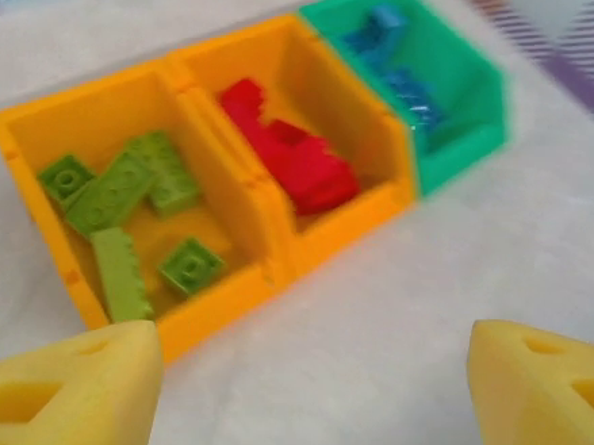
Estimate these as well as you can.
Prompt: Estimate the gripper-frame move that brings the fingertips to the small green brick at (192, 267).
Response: 7.9 cm to the left, then 15.5 cm down, then 21.6 cm forward.

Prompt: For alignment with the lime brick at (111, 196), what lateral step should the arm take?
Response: 13.7 cm to the left.

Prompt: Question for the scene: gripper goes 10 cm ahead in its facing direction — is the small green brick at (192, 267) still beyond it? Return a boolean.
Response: True

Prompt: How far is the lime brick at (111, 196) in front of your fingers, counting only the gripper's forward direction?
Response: 24.5 cm.

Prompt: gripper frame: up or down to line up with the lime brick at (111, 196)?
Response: Down.

